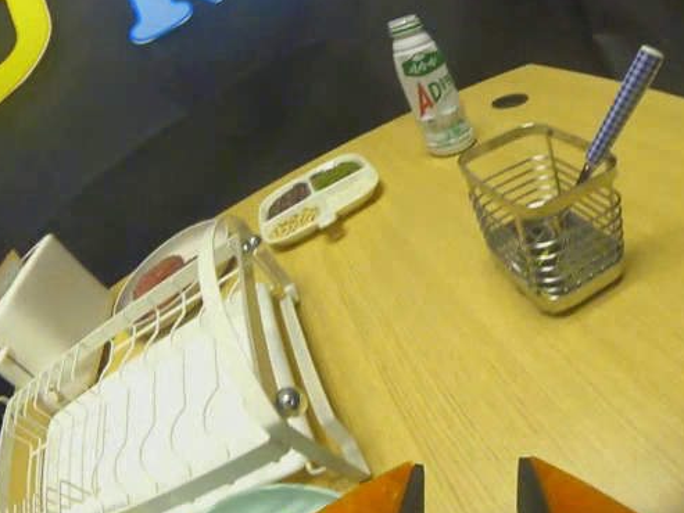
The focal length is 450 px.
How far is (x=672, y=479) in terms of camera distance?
140 mm

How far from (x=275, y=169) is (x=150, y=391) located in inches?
20.26

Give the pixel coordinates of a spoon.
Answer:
(623, 108)

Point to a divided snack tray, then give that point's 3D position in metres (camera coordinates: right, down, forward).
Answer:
(321, 196), at (-0.027, -0.083, 0.550)

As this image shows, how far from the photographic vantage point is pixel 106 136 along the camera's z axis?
686 mm

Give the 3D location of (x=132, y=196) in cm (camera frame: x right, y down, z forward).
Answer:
(-37.9, -12.4, 74.2)

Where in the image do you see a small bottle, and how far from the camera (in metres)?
(429,85), 0.455 metres

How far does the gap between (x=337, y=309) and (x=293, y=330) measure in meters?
0.05

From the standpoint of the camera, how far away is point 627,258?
0.881 ft

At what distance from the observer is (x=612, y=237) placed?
0.735 feet

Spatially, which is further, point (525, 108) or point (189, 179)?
point (189, 179)

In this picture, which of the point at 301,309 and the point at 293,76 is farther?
the point at 293,76

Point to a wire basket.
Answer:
(550, 222)

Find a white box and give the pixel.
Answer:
(36, 314)

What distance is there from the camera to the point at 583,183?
0.20 metres

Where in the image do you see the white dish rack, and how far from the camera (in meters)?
(167, 411), 0.366 meters

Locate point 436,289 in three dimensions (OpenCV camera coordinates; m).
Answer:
(0.072, 0.029, 0.342)

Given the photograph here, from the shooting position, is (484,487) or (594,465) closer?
(594,465)

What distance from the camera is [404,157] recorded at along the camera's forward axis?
57.4 centimetres

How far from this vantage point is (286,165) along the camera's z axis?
80.1 cm

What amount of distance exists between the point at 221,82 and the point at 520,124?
19.66 inches

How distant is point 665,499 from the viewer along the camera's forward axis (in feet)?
0.44

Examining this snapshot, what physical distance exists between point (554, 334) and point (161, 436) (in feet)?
1.08
